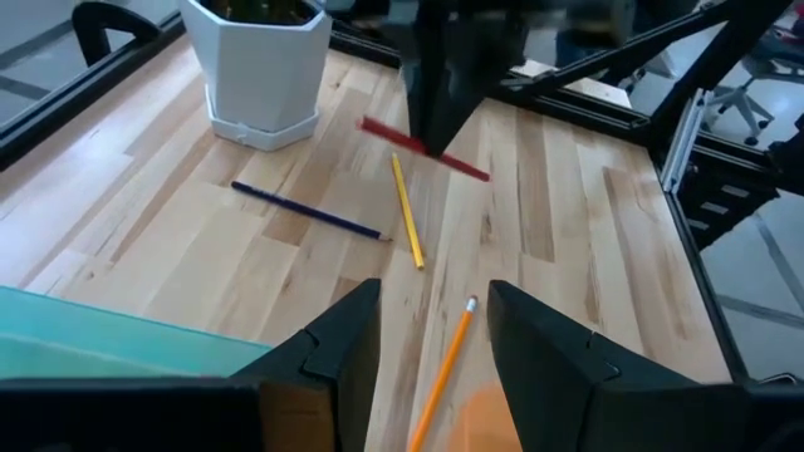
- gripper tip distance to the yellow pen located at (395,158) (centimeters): 40.6
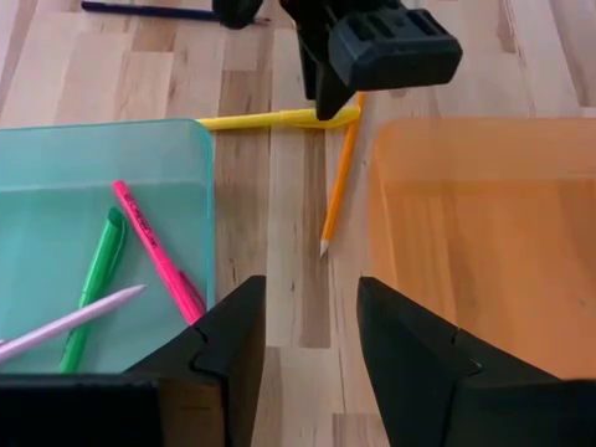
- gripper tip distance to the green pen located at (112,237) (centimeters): 21.8
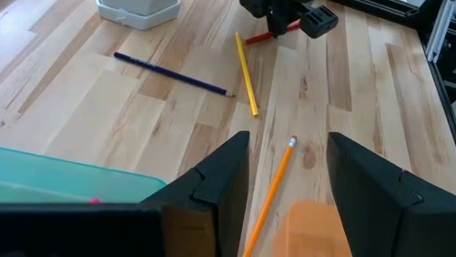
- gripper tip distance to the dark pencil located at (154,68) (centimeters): 34.2
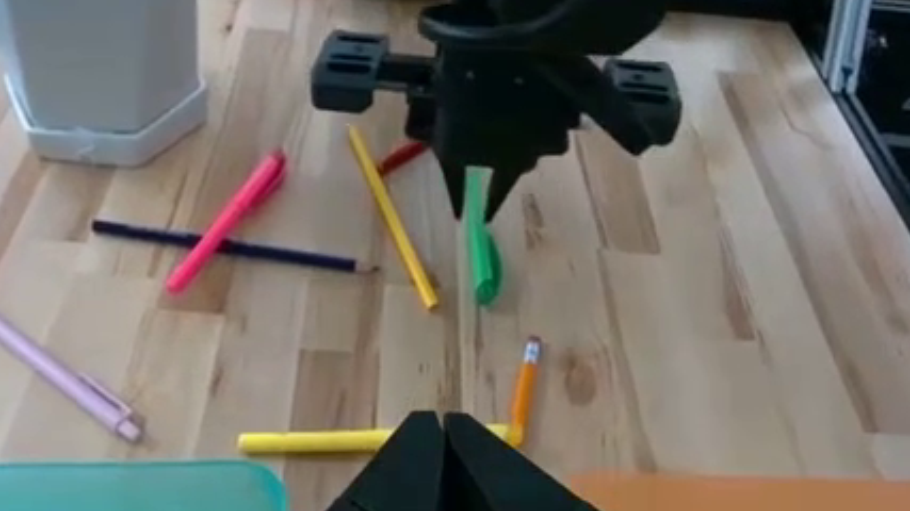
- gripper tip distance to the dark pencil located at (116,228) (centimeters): 35.8
